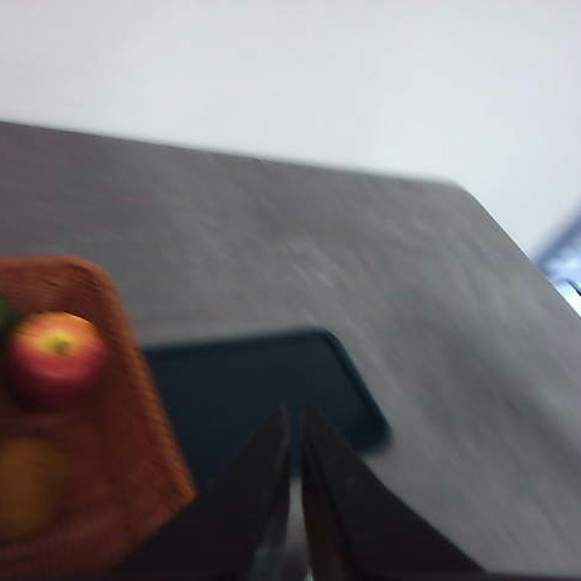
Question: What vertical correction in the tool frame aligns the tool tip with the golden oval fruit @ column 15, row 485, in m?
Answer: Down by 0.17 m.

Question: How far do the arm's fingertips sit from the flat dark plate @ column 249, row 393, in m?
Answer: Around 0.45 m.

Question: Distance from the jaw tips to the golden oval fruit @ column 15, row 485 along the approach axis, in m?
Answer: Around 0.18 m.

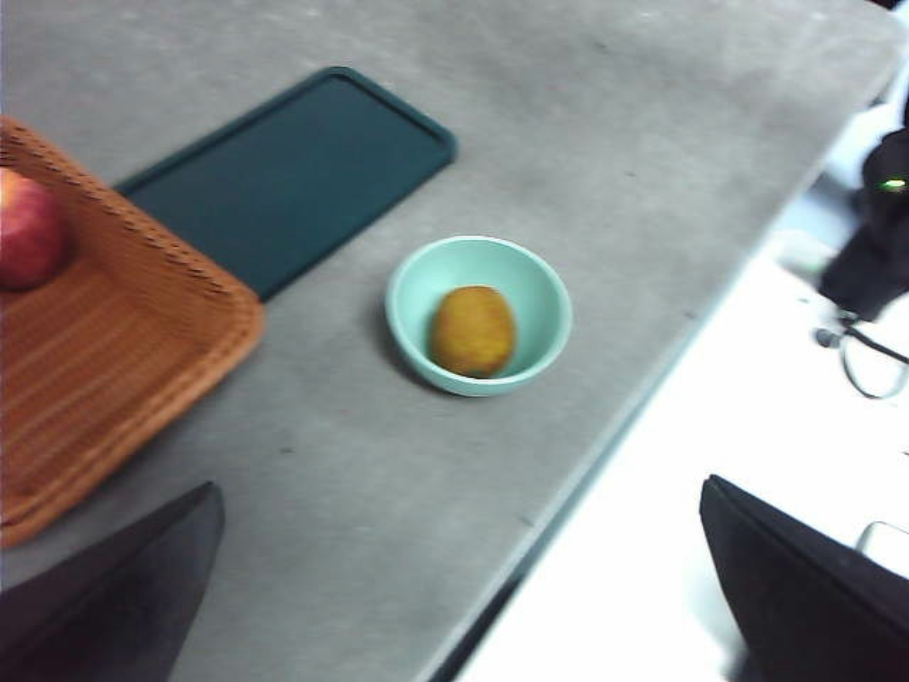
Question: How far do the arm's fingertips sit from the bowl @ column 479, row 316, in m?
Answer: Around 0.31 m.

